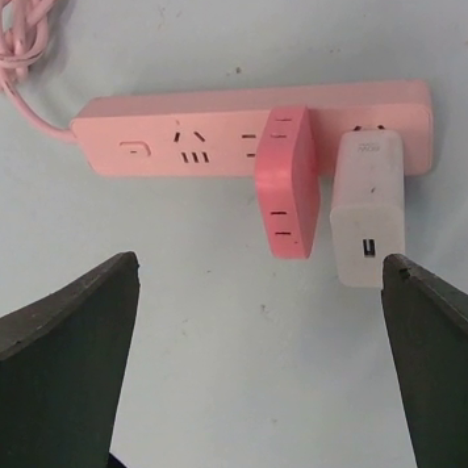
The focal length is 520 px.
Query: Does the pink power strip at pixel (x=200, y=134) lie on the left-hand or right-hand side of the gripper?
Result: Left.
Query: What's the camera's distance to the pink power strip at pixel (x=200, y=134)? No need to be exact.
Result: About 284 millimetres.
